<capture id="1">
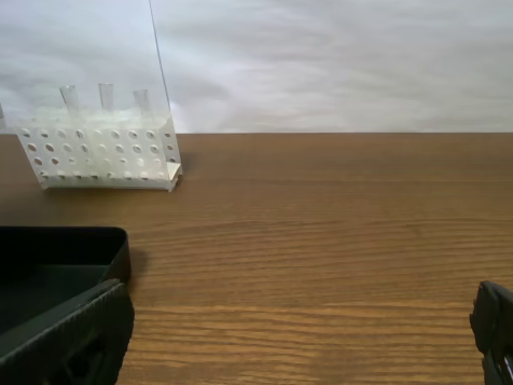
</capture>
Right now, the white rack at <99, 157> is 0.45 meters from the gripper tips.
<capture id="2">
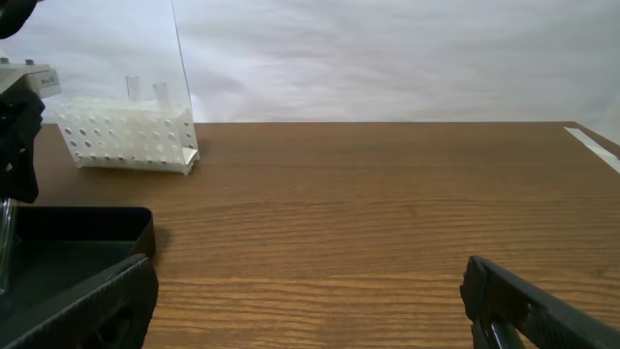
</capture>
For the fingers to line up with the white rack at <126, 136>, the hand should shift 0.28 meters left.
